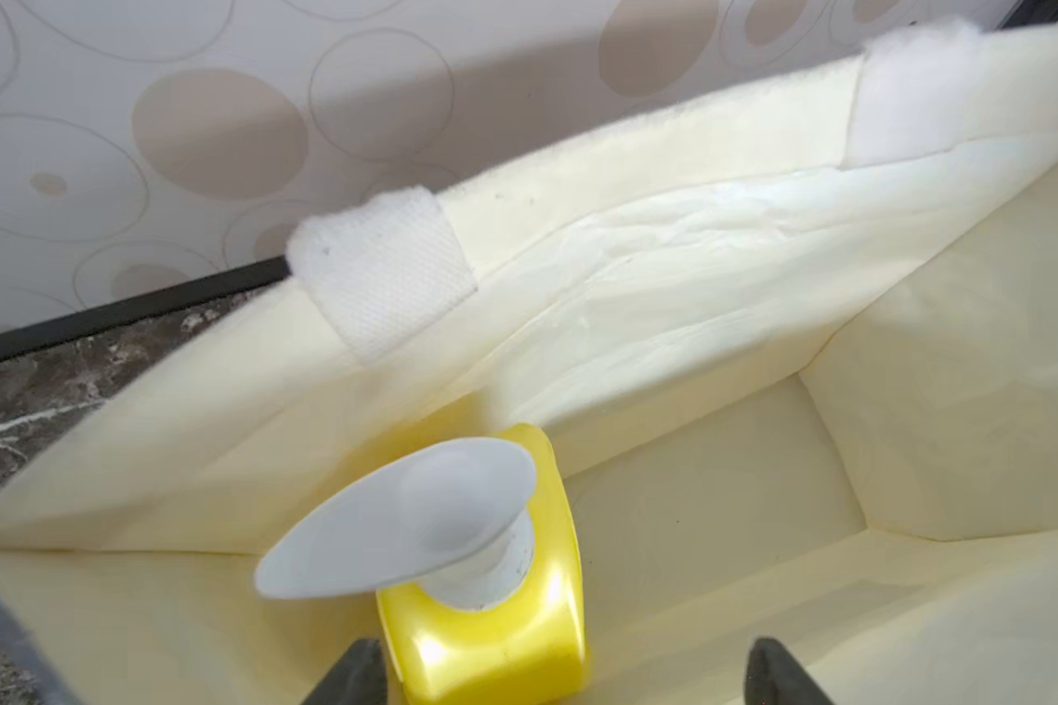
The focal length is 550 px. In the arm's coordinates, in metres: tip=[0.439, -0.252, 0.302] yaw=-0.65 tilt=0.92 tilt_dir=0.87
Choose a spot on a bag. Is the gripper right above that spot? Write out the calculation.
Bag: pixel (912, 319)
Going straight down, the gripper lands at: (550, 654)
Offset right in the picture ≈ 0.195 m
Offset up in the picture ≈ 0.147 m
Picture right, in the arm's axes = (cos(yaw), sin(yaw)) = (cos(-0.65), sin(-0.65)) = (0.796, -0.605)
Picture up, in the arm's axes = (-sin(yaw), cos(yaw)) = (0.605, 0.796)
Move = offset right × picture right + offset up × picture up = 0.195 × (0.796, -0.605) + 0.147 × (0.605, 0.796) = (0.244, -0.001) m
Goal = tip + move = (0.439, -0.252) + (0.244, -0.001) = (0.683, -0.253) m
Length of the move = √(0.244² + (-0.001)²) = 0.244 m
Lined up (within 0.02 m)? 0.244 ≥ 0.02, so no
